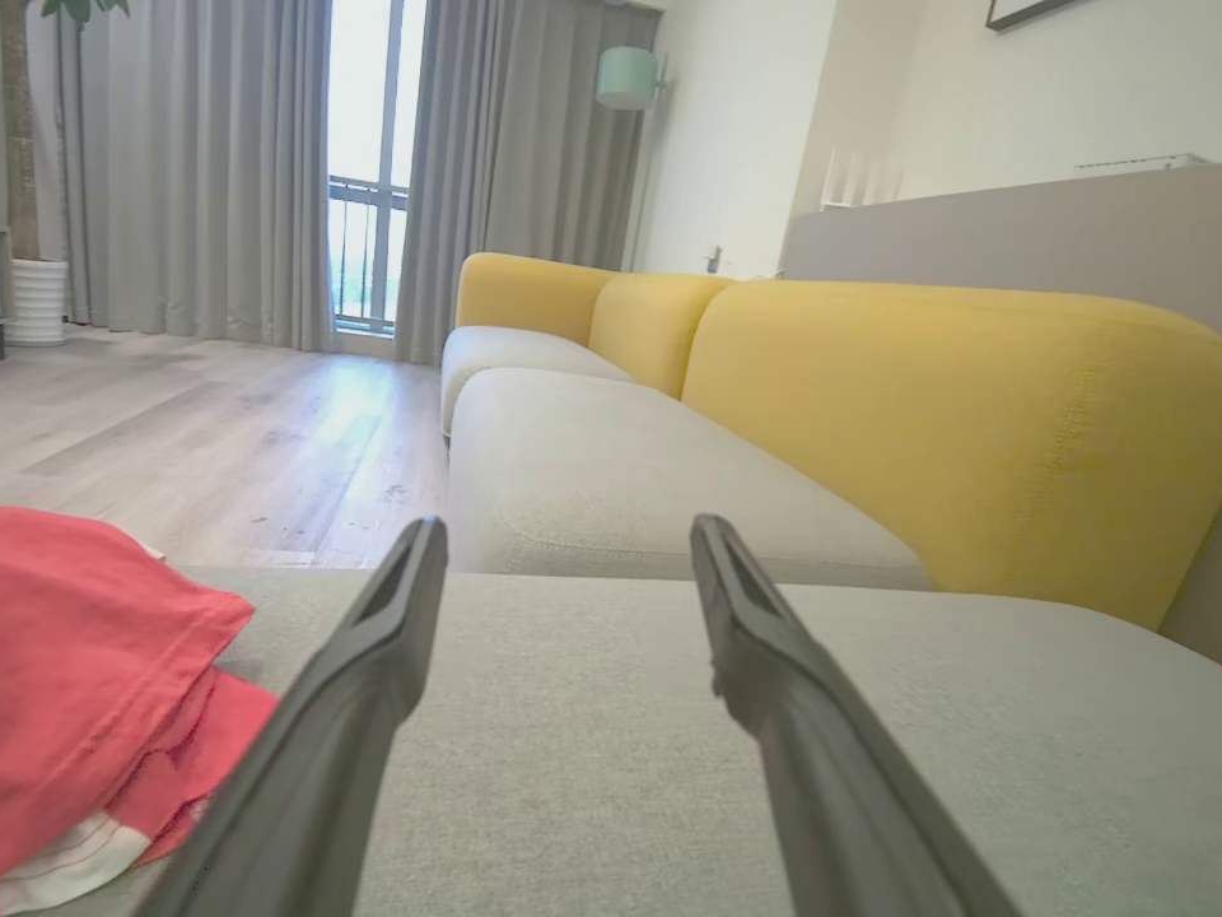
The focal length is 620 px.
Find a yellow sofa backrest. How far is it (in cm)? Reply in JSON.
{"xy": [1020, 422], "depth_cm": 71.9}
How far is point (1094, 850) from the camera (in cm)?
27.3
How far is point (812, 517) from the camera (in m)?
0.796
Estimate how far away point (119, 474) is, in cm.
146.3
